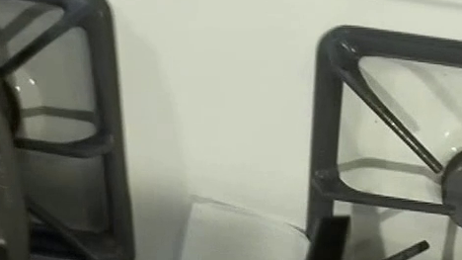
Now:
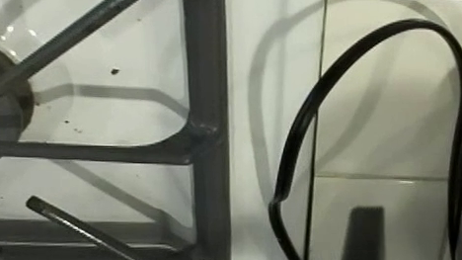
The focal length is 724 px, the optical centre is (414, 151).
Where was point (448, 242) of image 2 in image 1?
out of view
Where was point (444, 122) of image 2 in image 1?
out of view
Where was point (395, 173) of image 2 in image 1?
out of view
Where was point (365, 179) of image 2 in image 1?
out of view
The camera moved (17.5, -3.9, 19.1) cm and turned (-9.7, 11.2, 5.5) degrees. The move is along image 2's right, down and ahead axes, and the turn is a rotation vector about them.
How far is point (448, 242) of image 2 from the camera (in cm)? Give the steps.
Same point in image 1: out of view, so can't triangulate
Depth by eye ≈ 42.9 cm
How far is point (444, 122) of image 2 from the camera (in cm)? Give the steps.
Same point in image 1: out of view, so can't triangulate
Depth by eye ≈ 38.0 cm
